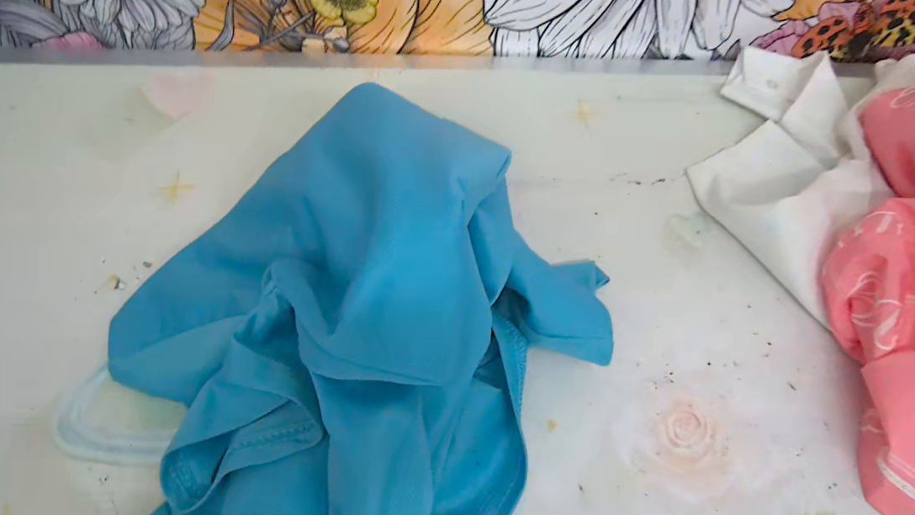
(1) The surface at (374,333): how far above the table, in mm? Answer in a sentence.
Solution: Its height is 121 millimeters.
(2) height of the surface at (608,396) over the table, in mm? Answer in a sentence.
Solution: Its height is 0 millimeters.
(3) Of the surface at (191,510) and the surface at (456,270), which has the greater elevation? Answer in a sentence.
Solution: The surface at (456,270) is higher.
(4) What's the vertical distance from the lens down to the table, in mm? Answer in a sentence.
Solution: It's 340 millimeters up.
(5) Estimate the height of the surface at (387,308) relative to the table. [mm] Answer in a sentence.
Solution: Its height is 126 millimeters.
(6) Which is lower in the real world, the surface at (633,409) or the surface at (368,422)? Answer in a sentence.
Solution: The surface at (633,409) is lower.
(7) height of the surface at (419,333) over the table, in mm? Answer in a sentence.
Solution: It's 117 millimeters up.
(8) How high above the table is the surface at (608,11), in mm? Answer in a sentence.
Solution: Its height is 30 millimeters.
